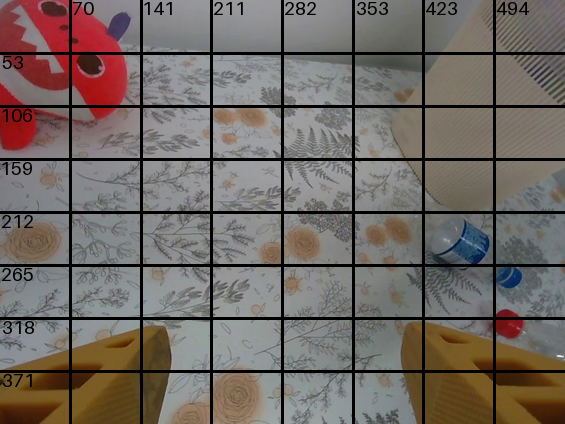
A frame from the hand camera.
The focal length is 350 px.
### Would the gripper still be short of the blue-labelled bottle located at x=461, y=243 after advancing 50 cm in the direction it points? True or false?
false

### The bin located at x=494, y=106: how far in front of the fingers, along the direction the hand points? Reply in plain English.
Still 35.9 cm.

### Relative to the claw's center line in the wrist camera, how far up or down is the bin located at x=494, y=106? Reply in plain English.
Target offset 1.0 cm up.

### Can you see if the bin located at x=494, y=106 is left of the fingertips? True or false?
false

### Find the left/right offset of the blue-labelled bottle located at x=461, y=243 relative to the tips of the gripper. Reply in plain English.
From here, 21.8 cm to the right.

